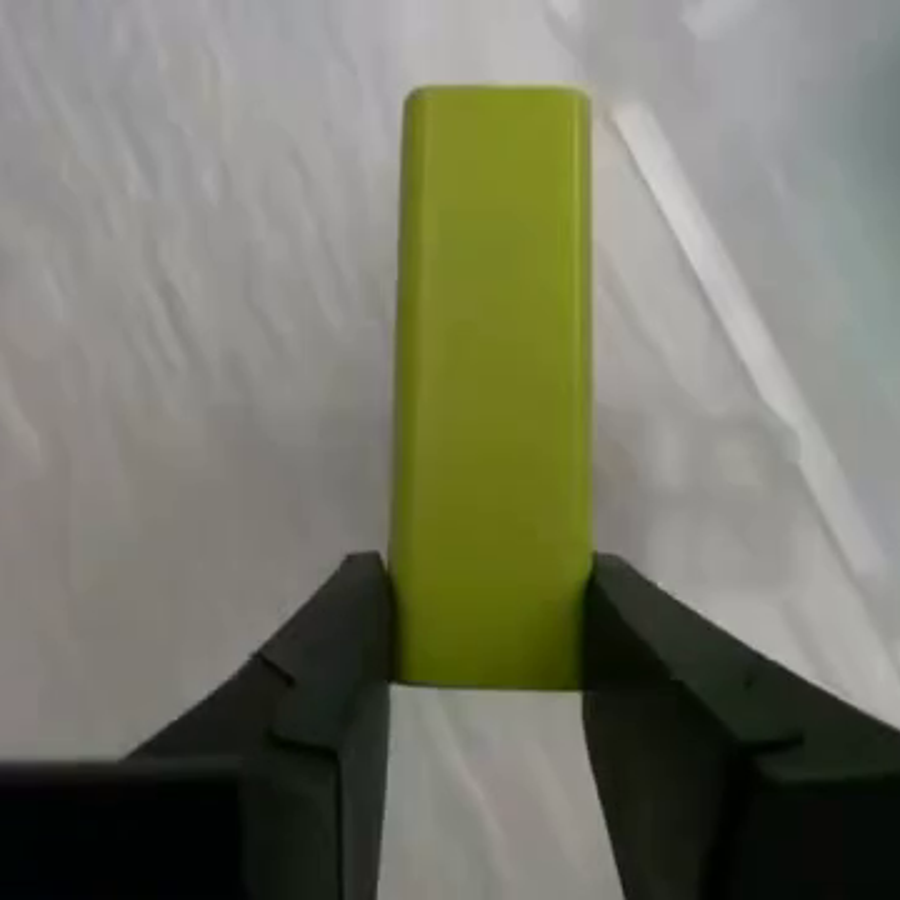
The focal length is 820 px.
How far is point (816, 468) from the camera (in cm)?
14.7
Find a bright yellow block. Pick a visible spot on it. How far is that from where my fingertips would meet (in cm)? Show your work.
Where the fingertips would meet: pixel (470, 590), depth ≈ 10.9 cm
Bright yellow block: pixel (488, 553), depth ≈ 9.5 cm
Ahead = object depth - fingertip depth = 9.5 - 10.9 = -1.4 cm
Right of the fingertips ≈ 0.1 cm
Down from the fingertips ≈ -0.7 cm
Distance = sqrt(ahead^2 + right^2 + down^2) = sqrt((-1.4)^2 + 0.1^2 + (-0.7)^2) = 1.6 cm
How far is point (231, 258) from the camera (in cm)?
15.8
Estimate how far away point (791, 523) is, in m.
0.149
